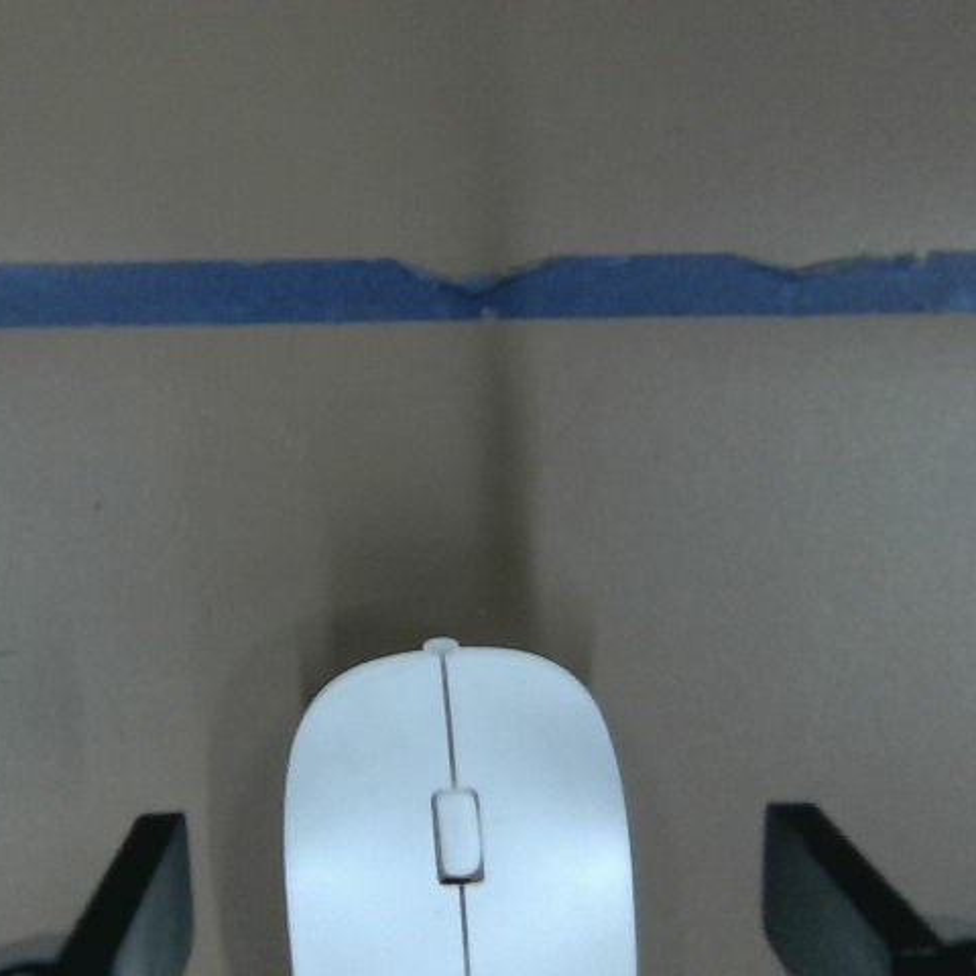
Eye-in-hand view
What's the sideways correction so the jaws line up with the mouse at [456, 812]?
left 0.3cm
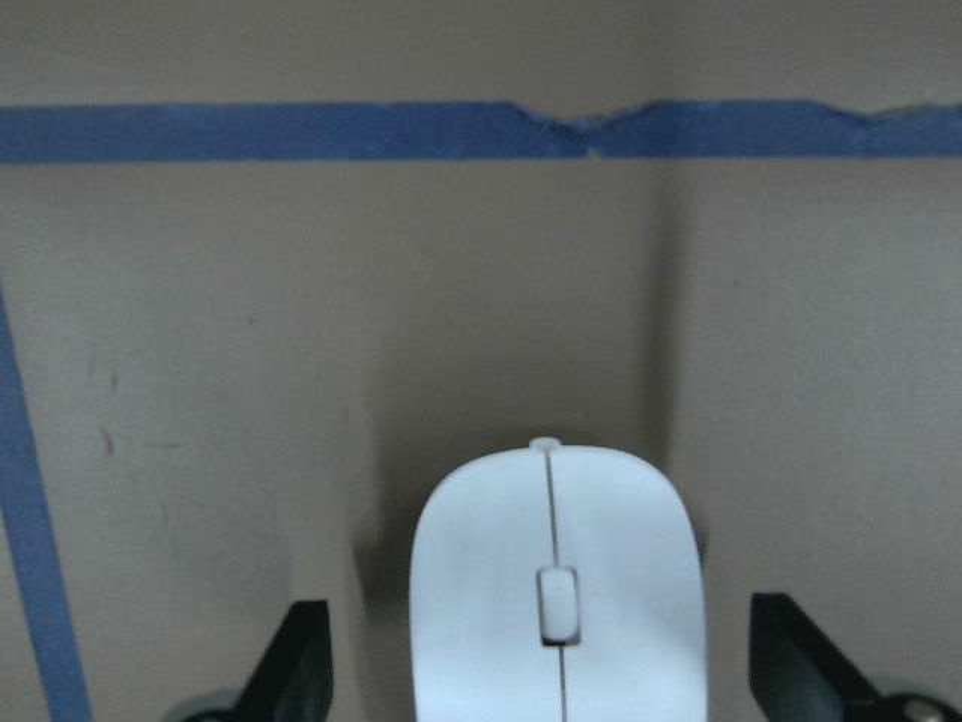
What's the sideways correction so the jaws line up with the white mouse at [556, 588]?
right 0.2cm
